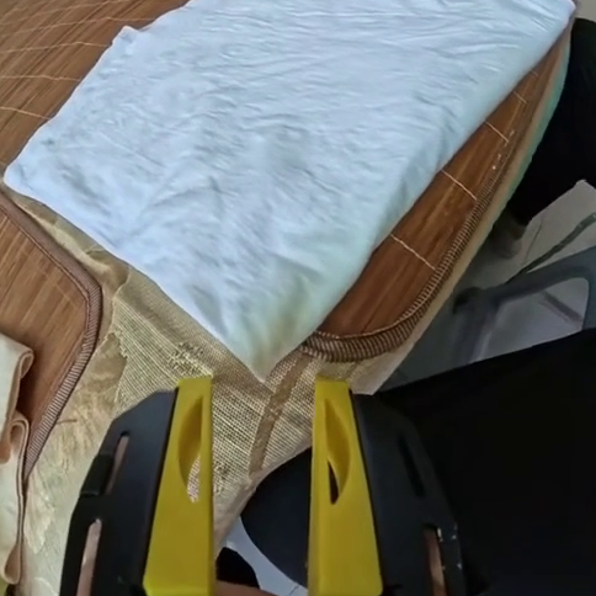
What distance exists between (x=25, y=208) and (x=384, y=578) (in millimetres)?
453

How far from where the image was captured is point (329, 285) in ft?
0.69

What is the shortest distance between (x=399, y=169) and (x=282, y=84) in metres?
0.16

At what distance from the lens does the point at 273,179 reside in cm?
24.8

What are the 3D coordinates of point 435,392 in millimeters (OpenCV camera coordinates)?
(107, 67, 252)

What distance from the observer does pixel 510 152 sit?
0.26m

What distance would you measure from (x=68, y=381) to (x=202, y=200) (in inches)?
7.12

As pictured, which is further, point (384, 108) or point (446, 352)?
point (446, 352)

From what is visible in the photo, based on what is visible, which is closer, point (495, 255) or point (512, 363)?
point (512, 363)

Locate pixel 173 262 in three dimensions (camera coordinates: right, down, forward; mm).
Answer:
(-85, -27, 234)

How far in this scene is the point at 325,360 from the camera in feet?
0.69

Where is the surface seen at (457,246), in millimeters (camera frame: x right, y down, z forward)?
(109, -39, 232)

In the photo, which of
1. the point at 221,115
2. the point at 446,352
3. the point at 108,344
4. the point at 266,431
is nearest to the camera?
the point at 266,431

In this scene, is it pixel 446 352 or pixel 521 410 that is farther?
pixel 446 352

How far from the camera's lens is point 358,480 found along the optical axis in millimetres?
76

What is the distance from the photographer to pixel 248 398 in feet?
0.67

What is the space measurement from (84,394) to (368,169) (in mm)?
265

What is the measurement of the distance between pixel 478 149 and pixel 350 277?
15.8 cm

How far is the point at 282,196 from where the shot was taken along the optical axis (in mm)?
239

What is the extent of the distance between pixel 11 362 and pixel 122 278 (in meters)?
0.13

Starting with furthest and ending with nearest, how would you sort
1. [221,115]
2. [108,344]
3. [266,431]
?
[221,115] > [108,344] > [266,431]

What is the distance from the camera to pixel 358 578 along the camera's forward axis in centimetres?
5.3

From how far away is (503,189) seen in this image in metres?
0.25
